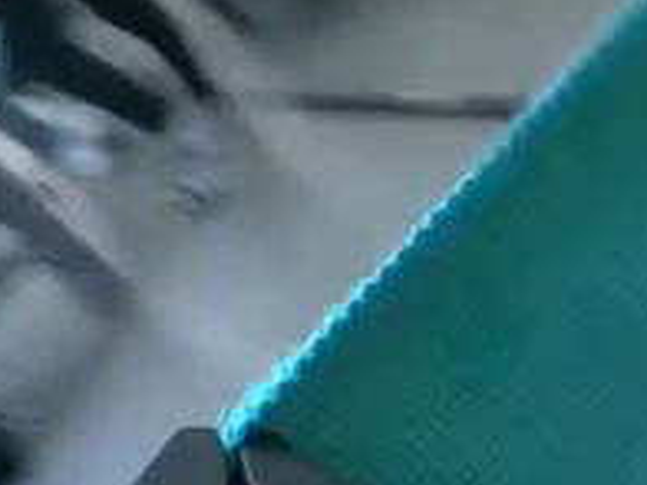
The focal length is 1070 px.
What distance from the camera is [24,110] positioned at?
127.01 inches

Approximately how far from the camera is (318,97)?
336.8 centimetres

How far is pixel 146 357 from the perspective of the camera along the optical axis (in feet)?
9.59

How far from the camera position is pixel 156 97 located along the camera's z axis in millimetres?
3300

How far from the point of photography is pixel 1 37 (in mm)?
3145

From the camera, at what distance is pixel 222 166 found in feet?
11.27

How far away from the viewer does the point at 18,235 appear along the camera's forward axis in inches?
123.50

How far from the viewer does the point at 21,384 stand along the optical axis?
10.180 feet

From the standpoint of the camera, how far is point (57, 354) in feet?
10.36
